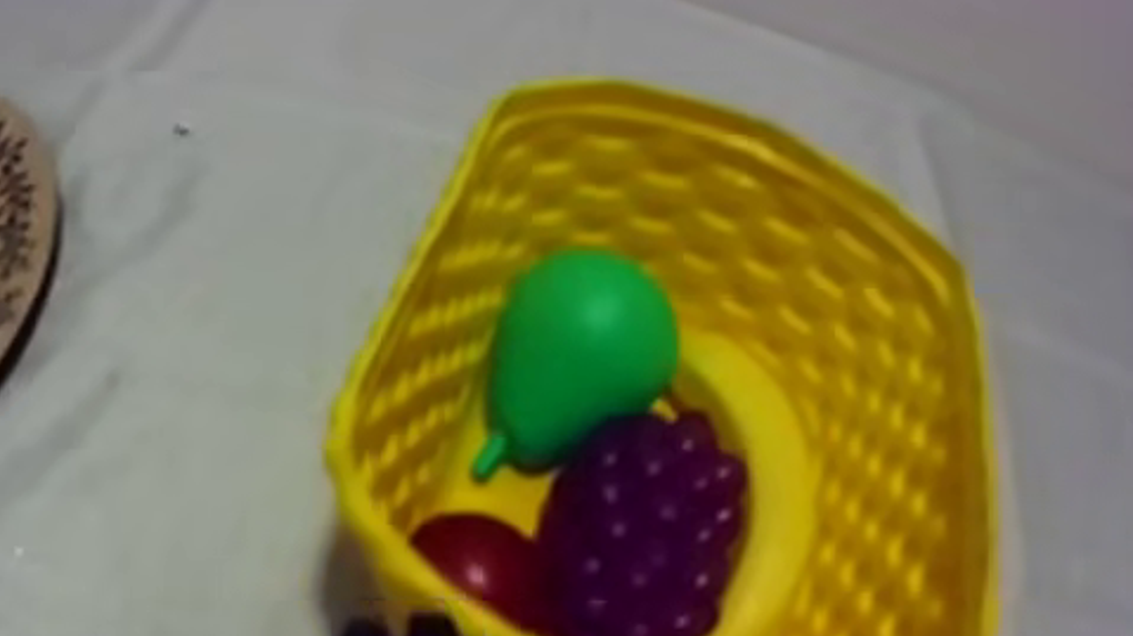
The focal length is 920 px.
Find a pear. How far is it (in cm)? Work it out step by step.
Position in the image: (580, 346)
Opposite edges: (570, 451), (600, 250)
Size in the image = sqrt((600 - 570)^2 + (451 - 250)^2) = 203 px
Physical size ≈ 6.8 cm
Depth = focal length * physical size / size in the image = 920 * 6.8 / 203 = 30.8 cm
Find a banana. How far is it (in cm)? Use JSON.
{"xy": [779, 504], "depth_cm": 30.5}
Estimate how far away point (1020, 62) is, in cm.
50.1
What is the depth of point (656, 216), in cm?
33.3
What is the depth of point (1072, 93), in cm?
50.1
